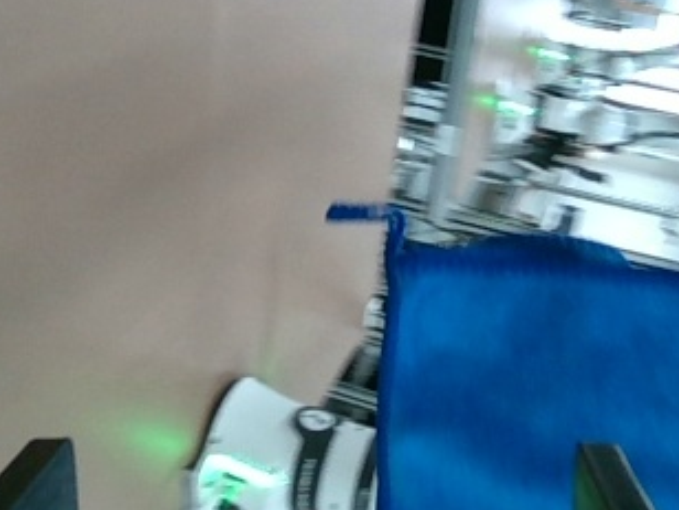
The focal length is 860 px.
- When you look at this picture and think about how far things are from the camera, which would you say is nearer, pixel (146, 418) or pixel (217, 387)?
- Pixel (146, 418)
- Length of the straight line joining pixel (142, 40) and pixel (217, 387)?
- About 46.8 cm
- What's the as-the-crow-flies distance from pixel (232, 47) to pixel (146, 418)?
- About 37.3 cm
- Pixel (142, 40) or pixel (653, 471), farther from camera?
- Pixel (142, 40)
- the depth at pixel (3, 380)?
- About 63.0 cm
- I want to know how far pixel (232, 47) is from the camera.
- About 83.3 cm
- What's the camera's distance to pixel (475, 338)?
- About 22.1 cm
- How long would a straight line from pixel (3, 380) to pixel (475, 338) be?
- About 49.7 cm
